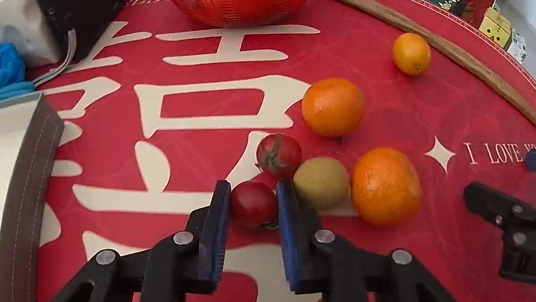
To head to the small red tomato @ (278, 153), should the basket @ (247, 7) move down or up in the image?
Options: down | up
down
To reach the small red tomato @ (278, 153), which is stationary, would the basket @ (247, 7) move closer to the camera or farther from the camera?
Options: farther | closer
closer
